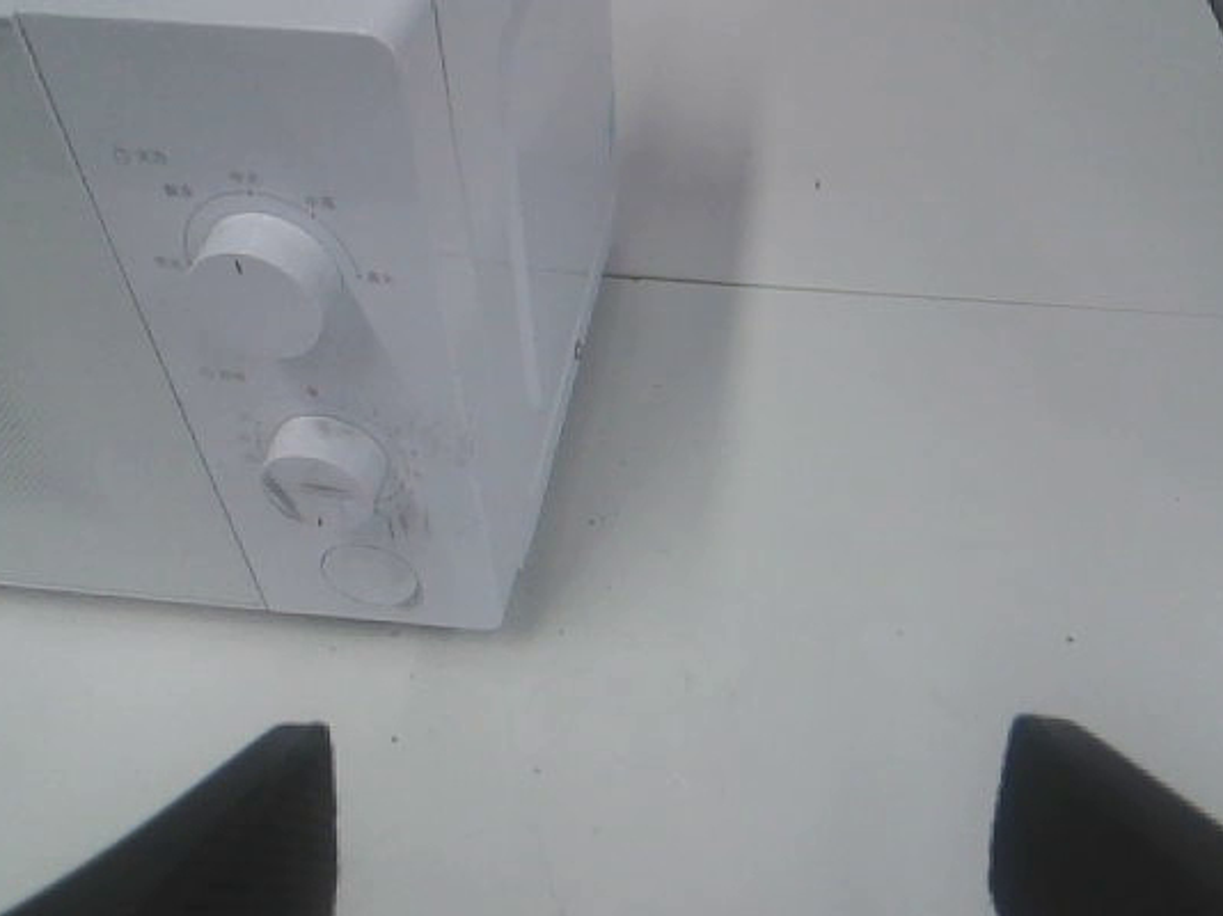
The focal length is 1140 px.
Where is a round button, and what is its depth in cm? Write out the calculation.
Position in the image: (266, 285)
Opposite edges: (231, 352), (295, 225)
Size in pixels = sqrt((295 - 231)^2 + (352 - 225)^2) = 142 px
True size ≈ 4.1 cm
Distance = focal length * true size / size in pixels = 1140 * 4.1 / 142 = 32.9 cm
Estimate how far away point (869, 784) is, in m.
0.414
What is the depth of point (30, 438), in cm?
38.9
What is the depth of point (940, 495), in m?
0.510
